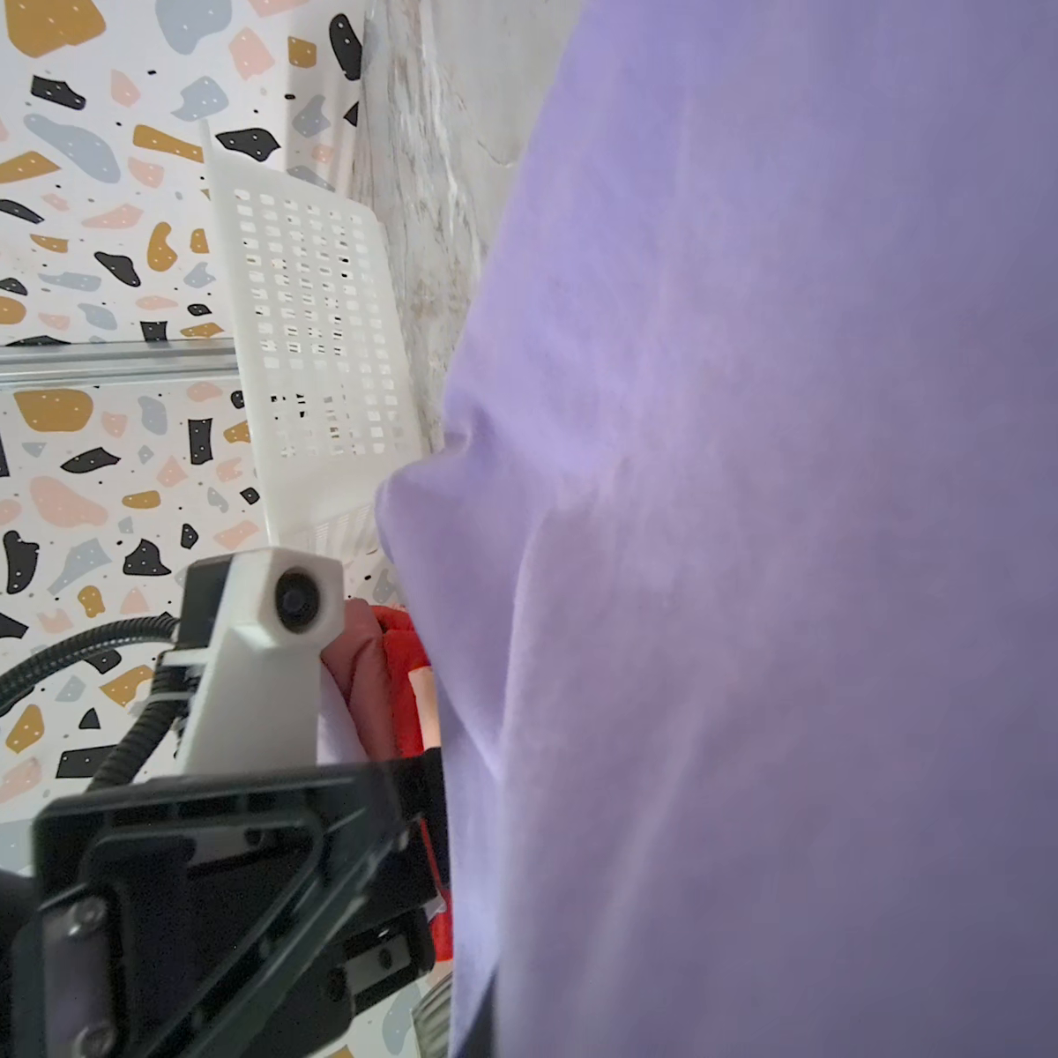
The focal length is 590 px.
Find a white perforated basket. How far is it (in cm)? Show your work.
Position in the image: (301, 244)
Edges: (237, 360), (398, 331)
Span in the image = √((398 - 237)² + (360 - 331)²) = 164 px
True span ≈ 10.6 cm
Depth = focal length × true span / span in the image = 590 × 10.6 / 164 = 38.1 cm
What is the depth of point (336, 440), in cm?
36.3
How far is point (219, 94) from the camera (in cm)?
43.7
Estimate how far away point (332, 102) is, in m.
0.466
